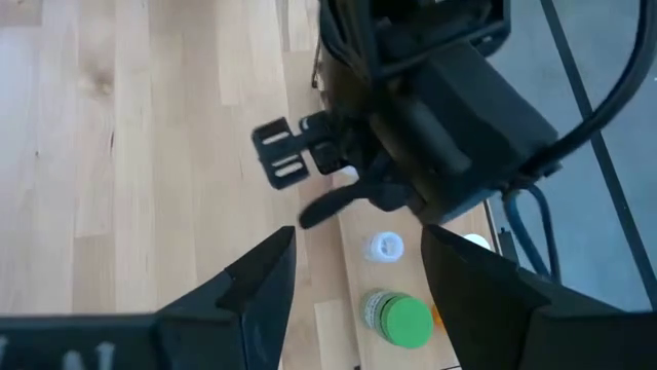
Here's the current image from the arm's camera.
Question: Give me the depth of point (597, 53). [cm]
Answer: Approx. 174.0 cm

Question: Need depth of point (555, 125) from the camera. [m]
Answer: Approx. 1.583 m

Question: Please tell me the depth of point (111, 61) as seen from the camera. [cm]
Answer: Approx. 46.4 cm

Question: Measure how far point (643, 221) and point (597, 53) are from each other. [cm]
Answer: Approx. 89.8 cm

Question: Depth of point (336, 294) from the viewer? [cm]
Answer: Approx. 43.2 cm

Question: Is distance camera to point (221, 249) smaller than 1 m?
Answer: Yes

